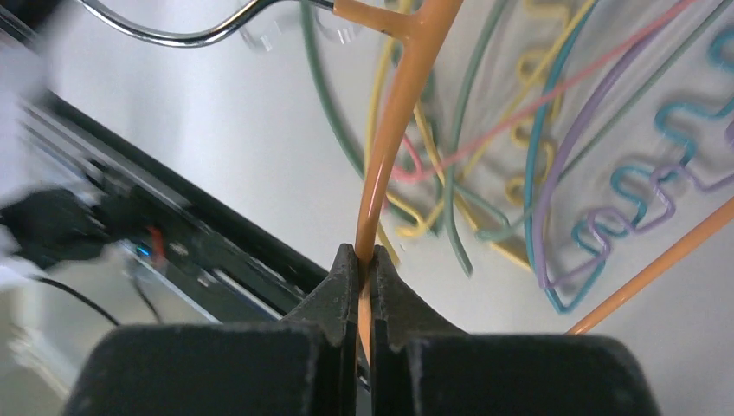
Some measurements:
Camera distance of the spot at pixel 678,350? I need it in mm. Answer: roughly 279 millimetres
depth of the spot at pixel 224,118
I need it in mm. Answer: roughly 427 millimetres
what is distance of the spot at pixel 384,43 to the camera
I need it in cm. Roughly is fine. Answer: roughly 33 centimetres
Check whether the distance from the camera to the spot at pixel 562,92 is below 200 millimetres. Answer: no
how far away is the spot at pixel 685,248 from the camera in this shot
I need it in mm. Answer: roughly 264 millimetres
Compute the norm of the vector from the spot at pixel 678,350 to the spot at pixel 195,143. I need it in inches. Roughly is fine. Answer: roughly 20 inches
